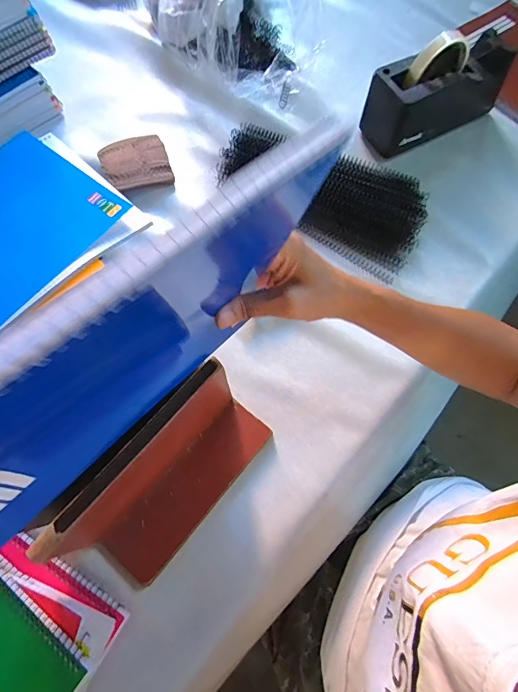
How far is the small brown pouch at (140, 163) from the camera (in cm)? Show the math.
Edges: (101, 168), (168, 158)
Real size ≈ 9.9 cm
Size in pixels = √((168 - 101)² + (168 - 158)²) = 68 px
Focal length ≈ 380 px
Depth = focal length × real size / size in pixels = 380 × 9.9 / 68 = 55.3 cm
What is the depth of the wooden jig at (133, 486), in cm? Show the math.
Edges: (214, 358), (47, 562)
Real size ≈ 24.7 cm
Size in pixels = √((214 - 47)² + (562 - 358)²) = 264 px
Depth = focal length × real size / size in pixels = 380 × 24.7 / 264 = 35.6 cm
